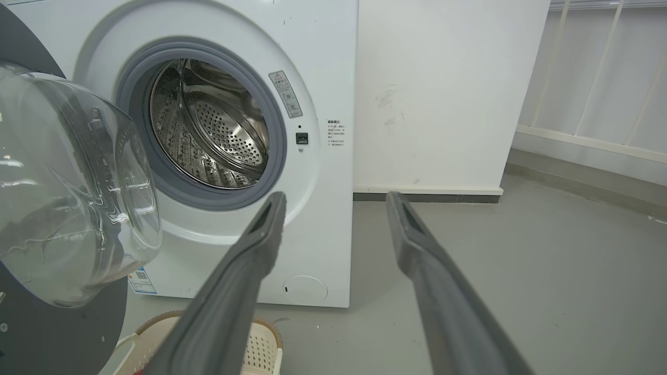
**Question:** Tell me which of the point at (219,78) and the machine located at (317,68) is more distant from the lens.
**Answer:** The point at (219,78).

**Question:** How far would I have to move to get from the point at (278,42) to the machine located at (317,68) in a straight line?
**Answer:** 7.1 centimeters.

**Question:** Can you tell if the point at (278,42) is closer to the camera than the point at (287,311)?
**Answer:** Yes.

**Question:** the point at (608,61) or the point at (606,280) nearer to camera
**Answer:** The point at (606,280).

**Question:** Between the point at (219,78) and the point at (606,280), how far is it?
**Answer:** 136.1 centimeters.

